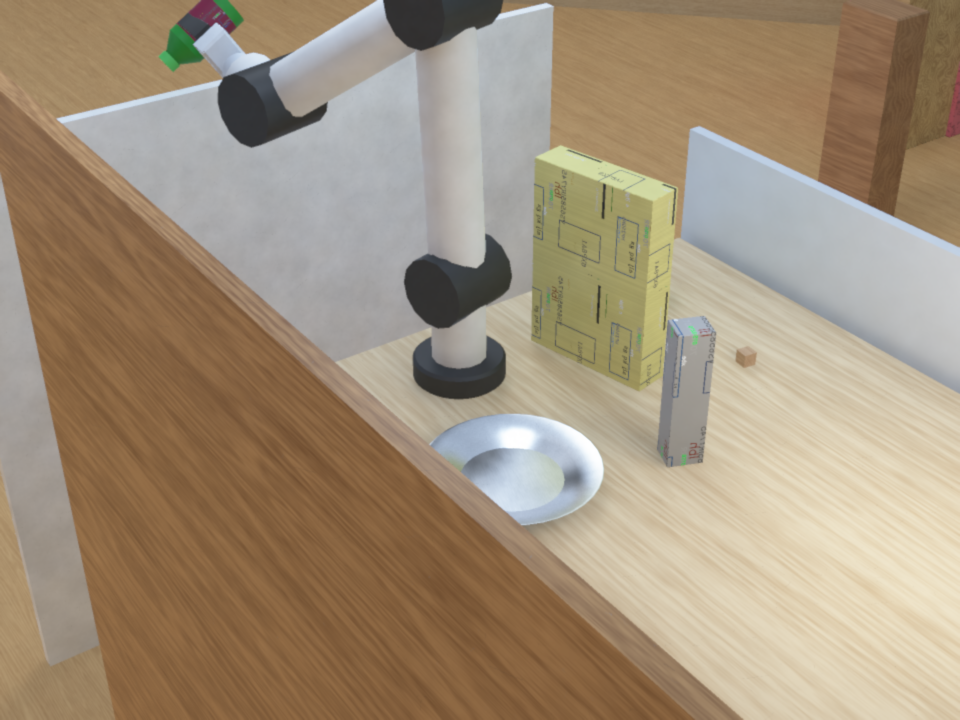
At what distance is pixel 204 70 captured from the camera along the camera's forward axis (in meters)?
4.701

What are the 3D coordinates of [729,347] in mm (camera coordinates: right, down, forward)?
(355, -18, 1947)

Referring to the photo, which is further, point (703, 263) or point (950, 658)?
point (703, 263)

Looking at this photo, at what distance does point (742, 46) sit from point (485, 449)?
350.6cm

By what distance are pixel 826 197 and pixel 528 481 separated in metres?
0.640

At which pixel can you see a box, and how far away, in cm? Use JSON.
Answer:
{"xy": [686, 390], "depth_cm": 165.0}

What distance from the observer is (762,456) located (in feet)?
5.671

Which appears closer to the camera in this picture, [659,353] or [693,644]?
[693,644]

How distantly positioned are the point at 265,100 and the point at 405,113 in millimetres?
553

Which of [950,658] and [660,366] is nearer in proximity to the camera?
[950,658]

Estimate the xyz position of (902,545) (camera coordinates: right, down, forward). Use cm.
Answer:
(48.9, 21.5, 158.3)

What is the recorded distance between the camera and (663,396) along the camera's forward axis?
66.49 inches

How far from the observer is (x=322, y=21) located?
201.80 inches

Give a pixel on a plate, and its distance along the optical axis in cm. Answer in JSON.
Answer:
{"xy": [525, 464], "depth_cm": 171.0}

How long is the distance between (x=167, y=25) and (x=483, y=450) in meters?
3.809

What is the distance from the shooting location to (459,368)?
1839 mm

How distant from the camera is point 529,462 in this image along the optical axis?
171.3 cm

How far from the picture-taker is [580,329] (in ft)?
6.176

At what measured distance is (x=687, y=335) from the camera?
5.274 feet
